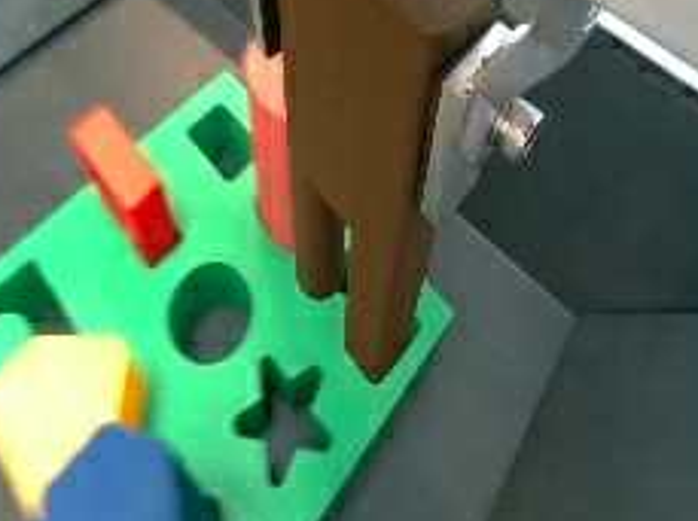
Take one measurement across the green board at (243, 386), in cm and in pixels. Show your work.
True span: about 23.0 cm
Edge pixels: (70, 200), (340, 490)
Apparent span = sqrt((340 - 70)^2 + (490 - 200)^2) = 396 px
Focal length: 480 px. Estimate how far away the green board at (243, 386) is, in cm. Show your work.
Depth = focal length * true span / apparent span = 480 * 23.0 / 396 = 27.9 cm
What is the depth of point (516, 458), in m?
0.318
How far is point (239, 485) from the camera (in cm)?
25.6
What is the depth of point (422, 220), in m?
0.147
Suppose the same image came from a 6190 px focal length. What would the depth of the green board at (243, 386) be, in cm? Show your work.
Depth = focal length * true span / apparent span = 6190 * 23.0 / 396 = 359.5 cm
